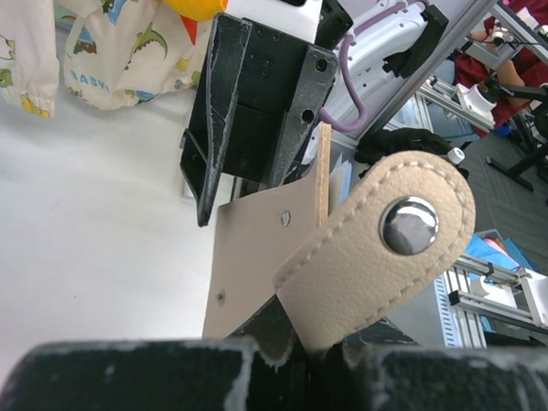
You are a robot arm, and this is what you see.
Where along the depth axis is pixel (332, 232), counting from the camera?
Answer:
about 7.4 cm
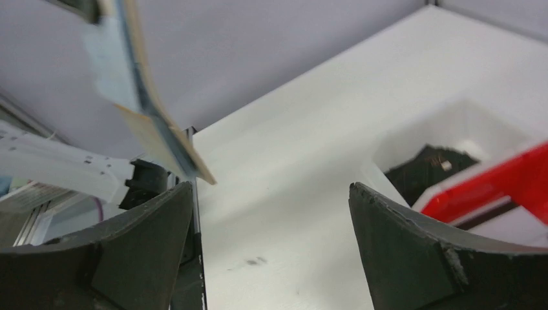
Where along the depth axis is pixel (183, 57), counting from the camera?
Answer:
about 67.2 cm
